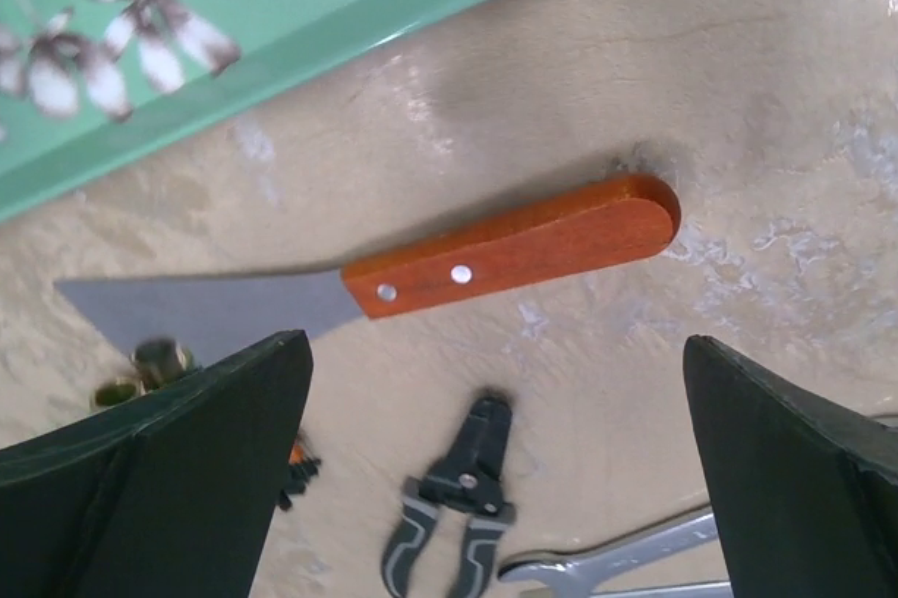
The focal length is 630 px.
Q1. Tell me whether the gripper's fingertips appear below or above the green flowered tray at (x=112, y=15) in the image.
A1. Below.

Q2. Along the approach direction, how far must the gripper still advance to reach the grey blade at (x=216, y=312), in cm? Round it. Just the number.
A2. 7

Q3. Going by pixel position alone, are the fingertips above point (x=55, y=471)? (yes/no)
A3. Yes.

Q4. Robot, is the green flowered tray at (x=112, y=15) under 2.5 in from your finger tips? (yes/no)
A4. No.

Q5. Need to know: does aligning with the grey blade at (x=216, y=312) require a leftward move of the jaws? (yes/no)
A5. Yes.

